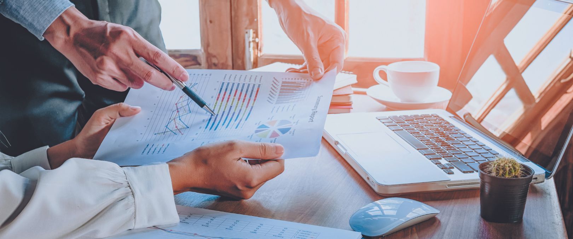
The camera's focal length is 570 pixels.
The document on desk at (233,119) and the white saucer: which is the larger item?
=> Probably the document on desk.
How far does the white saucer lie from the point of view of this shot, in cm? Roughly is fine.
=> It's 101 cm away.
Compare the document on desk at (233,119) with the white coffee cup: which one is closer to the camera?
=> the document on desk
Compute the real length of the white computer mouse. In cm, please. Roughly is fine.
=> Approximately 9 cm.
